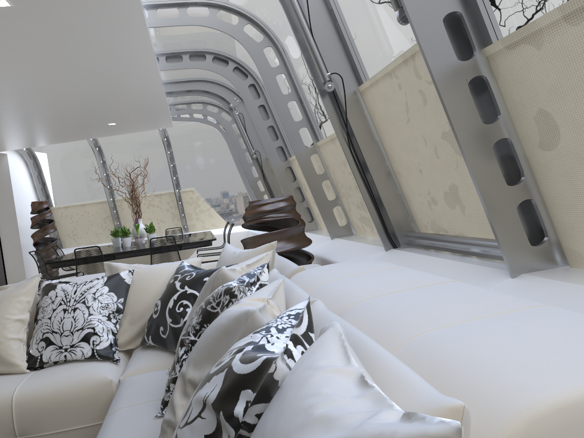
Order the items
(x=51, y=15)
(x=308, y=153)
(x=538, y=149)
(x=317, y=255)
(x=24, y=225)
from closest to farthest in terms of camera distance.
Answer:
(x=538, y=149) → (x=51, y=15) → (x=317, y=255) → (x=308, y=153) → (x=24, y=225)

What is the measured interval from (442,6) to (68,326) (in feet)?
7.97

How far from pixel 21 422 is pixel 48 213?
8.90m

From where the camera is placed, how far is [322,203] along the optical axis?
526cm

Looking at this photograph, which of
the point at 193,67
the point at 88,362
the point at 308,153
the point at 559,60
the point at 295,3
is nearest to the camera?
the point at 559,60

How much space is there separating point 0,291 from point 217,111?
25.4 ft

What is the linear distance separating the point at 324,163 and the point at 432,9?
3120 mm

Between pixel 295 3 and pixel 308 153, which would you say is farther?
pixel 308 153

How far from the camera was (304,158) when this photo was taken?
522 centimetres

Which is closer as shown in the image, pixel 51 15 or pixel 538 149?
pixel 538 149

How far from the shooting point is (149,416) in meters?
1.83

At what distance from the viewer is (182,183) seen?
11588 mm

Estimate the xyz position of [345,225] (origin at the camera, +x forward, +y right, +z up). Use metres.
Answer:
(5.31, 0.56, -0.07)

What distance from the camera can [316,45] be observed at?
358cm

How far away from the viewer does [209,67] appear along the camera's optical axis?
6.54 metres

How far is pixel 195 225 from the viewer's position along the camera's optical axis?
38.9 feet

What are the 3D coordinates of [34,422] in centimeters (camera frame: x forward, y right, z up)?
(235, -120, -95)

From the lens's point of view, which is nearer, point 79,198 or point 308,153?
point 308,153

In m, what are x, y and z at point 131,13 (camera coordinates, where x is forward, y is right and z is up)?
(4.20, -1.33, 1.71)

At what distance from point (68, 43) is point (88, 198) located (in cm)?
763

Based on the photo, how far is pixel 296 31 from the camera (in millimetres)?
3627

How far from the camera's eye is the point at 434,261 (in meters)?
3.02

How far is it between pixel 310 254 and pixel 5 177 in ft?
28.3
